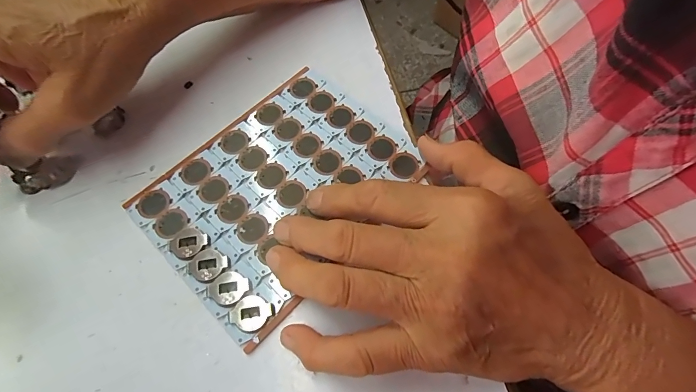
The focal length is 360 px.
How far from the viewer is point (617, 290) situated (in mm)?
162

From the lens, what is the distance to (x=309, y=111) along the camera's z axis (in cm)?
24.3

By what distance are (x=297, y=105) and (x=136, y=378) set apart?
0.178 metres

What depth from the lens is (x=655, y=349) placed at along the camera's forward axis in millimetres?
153

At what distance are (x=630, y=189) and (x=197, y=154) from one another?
241 mm

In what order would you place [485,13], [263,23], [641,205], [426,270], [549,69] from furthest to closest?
1. [263,23]
2. [485,13]
3. [549,69]
4. [641,205]
5. [426,270]

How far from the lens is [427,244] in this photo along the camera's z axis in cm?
15.0

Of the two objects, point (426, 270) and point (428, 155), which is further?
point (428, 155)

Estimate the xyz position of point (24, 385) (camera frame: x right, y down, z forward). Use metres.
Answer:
(-0.157, 0.092, 0.176)

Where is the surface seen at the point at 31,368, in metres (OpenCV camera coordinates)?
(-0.157, 0.086, 0.180)

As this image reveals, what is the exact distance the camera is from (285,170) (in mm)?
224

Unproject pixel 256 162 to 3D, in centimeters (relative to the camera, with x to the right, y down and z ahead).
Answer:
(-5.8, -2.1, 22.7)

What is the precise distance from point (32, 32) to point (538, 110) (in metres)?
0.262

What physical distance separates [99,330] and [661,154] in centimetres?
28.2

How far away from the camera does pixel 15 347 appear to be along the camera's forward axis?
0.603 ft

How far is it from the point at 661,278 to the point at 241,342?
0.698 feet

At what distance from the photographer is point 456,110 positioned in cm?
26.8

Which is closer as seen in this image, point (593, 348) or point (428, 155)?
point (593, 348)

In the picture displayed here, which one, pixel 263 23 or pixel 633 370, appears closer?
pixel 633 370

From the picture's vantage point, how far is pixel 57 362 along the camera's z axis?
18.0cm

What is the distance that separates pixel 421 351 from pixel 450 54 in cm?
132.4

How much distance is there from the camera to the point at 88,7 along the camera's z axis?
18.4 centimetres

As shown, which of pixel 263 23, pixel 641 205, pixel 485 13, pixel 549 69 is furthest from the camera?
pixel 263 23
